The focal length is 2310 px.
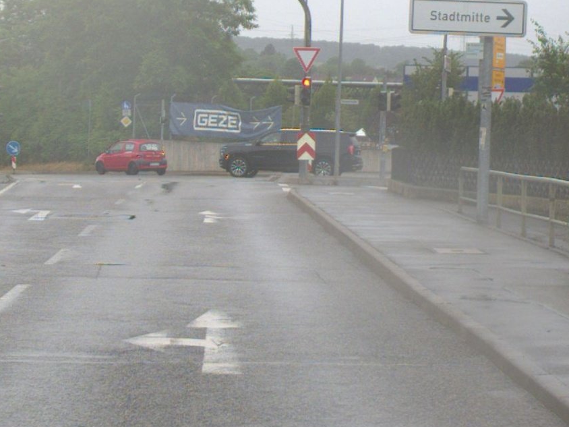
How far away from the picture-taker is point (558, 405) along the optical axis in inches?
472

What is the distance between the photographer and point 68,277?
2085cm

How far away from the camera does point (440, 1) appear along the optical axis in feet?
104

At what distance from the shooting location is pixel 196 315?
56.4 feet

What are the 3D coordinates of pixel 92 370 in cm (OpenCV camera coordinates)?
(-113, 92, 1364)

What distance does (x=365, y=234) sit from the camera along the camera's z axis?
2831 cm

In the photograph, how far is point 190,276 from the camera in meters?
21.3

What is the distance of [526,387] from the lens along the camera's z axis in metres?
12.9

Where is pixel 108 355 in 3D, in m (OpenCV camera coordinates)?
(-1.08, 0.86, 14.12)

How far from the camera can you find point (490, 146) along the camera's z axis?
41.0 meters

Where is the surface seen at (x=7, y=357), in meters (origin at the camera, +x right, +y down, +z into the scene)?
(-1.69, 0.88, 14.11)

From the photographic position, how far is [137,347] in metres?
14.9
